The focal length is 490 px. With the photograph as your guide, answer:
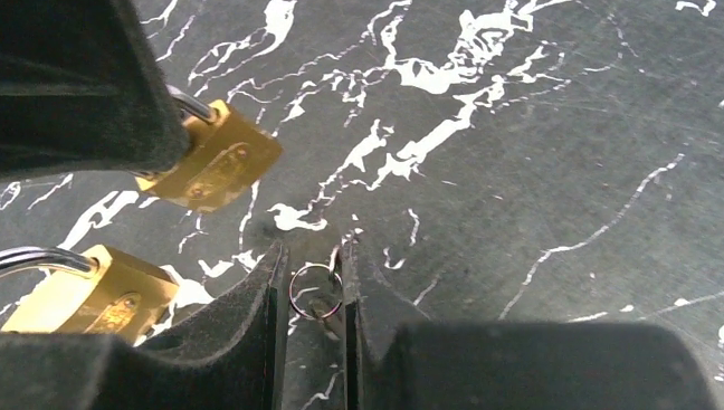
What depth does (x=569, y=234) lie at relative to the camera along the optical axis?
6.29 inches

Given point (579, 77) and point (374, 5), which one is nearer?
point (579, 77)

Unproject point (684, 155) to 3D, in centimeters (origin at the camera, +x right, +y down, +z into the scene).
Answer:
(10.5, -1.6, 16.1)

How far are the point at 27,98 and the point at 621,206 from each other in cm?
16.7

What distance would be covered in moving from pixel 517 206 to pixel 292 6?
14.1 centimetres

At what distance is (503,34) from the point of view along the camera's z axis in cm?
19.4

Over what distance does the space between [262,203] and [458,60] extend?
9.7cm

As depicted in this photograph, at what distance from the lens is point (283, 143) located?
198mm

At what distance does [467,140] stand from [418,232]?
0.131ft

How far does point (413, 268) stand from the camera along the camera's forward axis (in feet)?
0.546

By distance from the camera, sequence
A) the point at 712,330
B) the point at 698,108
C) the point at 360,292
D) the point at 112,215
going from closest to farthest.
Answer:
the point at 360,292, the point at 712,330, the point at 698,108, the point at 112,215

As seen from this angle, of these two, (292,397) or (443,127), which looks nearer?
(292,397)

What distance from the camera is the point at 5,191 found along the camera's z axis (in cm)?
22.3

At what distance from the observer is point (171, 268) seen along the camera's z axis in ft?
0.615

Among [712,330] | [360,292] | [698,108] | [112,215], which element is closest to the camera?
[360,292]

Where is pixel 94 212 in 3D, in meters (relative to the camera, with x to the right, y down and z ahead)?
(-0.117, 0.003, 0.206)

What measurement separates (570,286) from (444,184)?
53mm

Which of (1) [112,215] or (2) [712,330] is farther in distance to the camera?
(1) [112,215]

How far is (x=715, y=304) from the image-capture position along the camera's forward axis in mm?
143

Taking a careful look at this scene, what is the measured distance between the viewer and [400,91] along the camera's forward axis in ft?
0.639

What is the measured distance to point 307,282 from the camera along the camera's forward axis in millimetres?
173

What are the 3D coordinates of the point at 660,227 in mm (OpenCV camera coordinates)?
(93, 7, 154)
